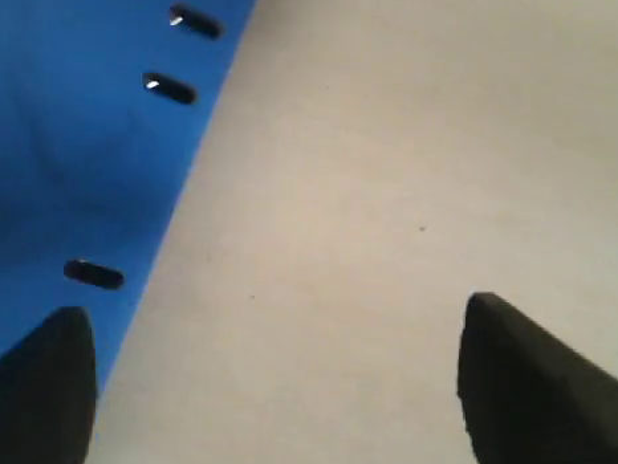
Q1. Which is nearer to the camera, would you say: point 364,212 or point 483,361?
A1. point 483,361

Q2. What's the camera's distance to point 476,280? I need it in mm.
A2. 183 mm

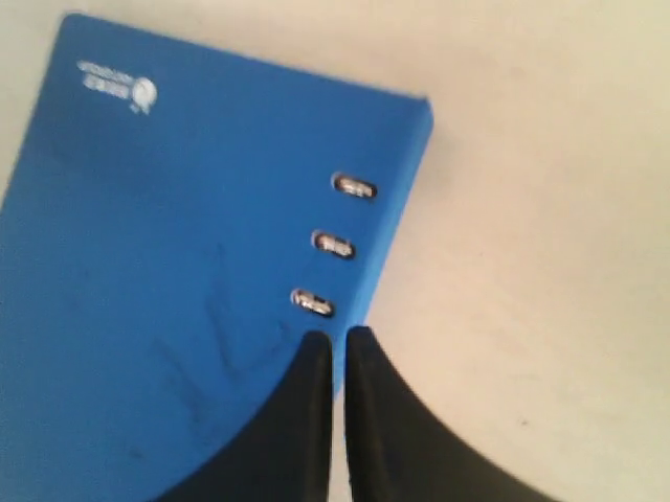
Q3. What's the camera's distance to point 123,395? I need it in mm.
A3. 174 mm

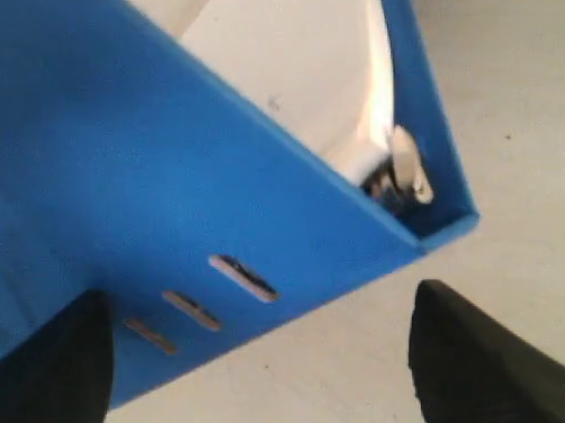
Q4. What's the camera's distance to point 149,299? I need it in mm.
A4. 114 mm

